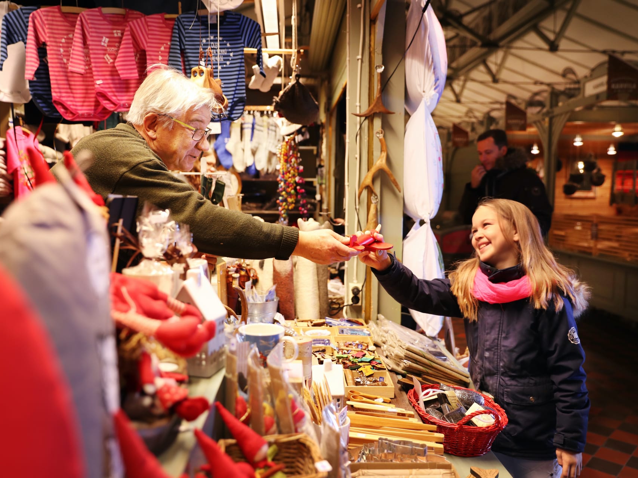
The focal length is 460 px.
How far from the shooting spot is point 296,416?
1026 mm

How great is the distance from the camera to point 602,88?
22.8 feet

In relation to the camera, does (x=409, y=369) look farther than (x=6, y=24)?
No

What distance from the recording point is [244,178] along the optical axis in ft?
19.3

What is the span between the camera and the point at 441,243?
23.1 feet

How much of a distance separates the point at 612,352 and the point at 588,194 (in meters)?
2.82

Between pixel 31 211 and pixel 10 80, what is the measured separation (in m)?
3.37

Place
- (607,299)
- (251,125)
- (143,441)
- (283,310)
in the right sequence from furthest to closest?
(607,299)
(251,125)
(283,310)
(143,441)

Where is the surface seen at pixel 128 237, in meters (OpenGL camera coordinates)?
(-0.38, 0.00, -0.92)

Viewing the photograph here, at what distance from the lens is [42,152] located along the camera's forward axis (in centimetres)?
362

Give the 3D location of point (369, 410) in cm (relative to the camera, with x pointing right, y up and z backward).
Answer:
(18, -61, -163)

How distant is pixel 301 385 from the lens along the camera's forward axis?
120 cm

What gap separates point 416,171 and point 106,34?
2223 millimetres

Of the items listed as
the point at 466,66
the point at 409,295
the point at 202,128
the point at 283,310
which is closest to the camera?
the point at 202,128

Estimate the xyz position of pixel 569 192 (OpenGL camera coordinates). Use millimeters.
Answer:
(4172, 768, -7696)

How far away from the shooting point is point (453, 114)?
8207mm

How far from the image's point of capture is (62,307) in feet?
1.59

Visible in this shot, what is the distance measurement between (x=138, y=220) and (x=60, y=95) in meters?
2.61

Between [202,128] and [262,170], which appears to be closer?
[202,128]

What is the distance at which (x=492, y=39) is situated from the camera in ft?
24.3

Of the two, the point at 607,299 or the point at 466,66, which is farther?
the point at 466,66

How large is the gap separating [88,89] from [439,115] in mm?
6542

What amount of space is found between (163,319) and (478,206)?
1837 millimetres
